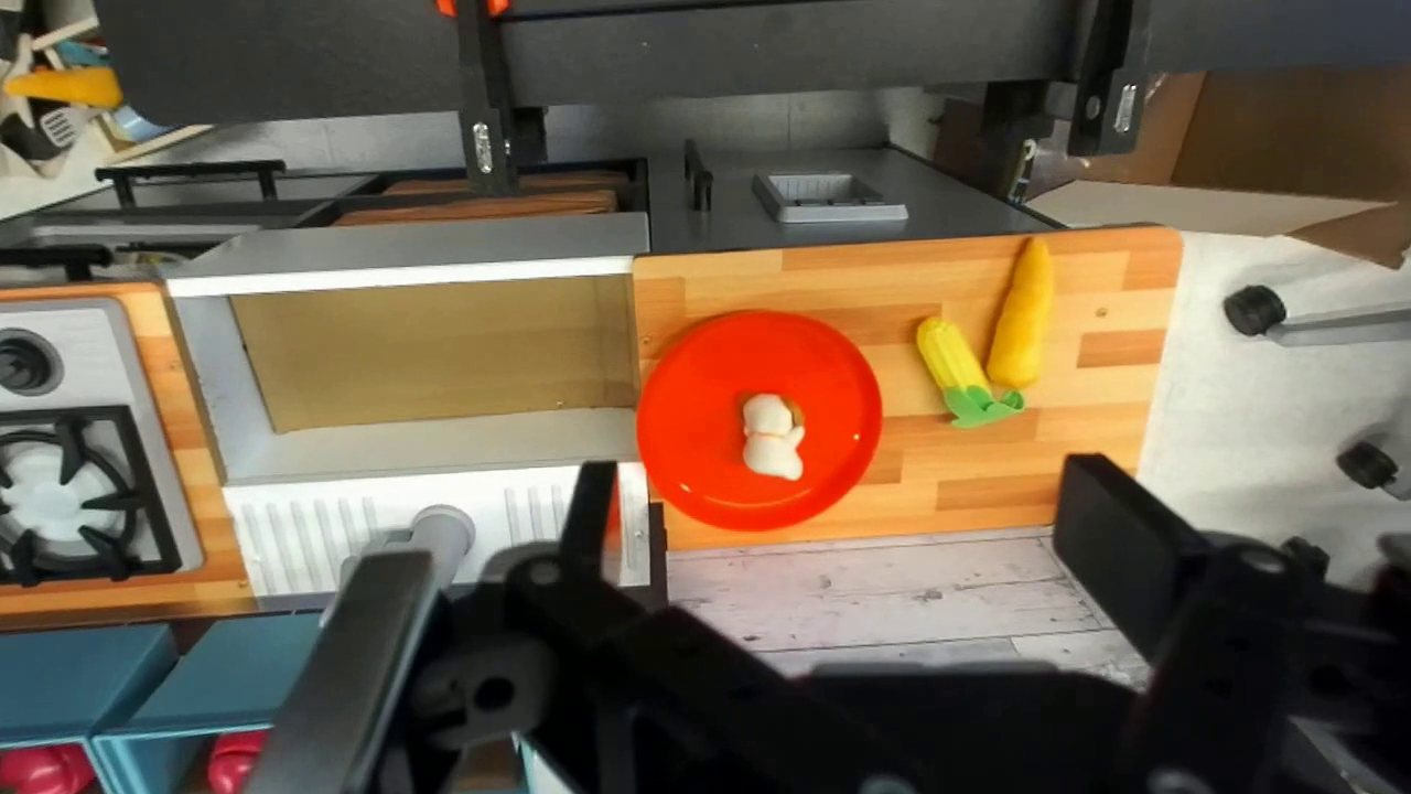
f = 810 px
Which of the round orange plate seen at <690, 485> or the doll would leave less free room in a box after being packed? Answer: the round orange plate
Which of the doll or the yellow carrot-like toy seen at <1026, 313> could be slid right, as the camera sees it, without getting any closer to the other? Answer: the yellow carrot-like toy
Suppose a straight sweep across the picture passes the doll and then the yellow carrot-like toy seen at <1026, 313>. Does it end on the right or left side? Answer: right
If the camera pans left, does the yellow corn toy seen at <950, 357> leave the frame earlier or later than whatever is at the centre right now? Answer: earlier
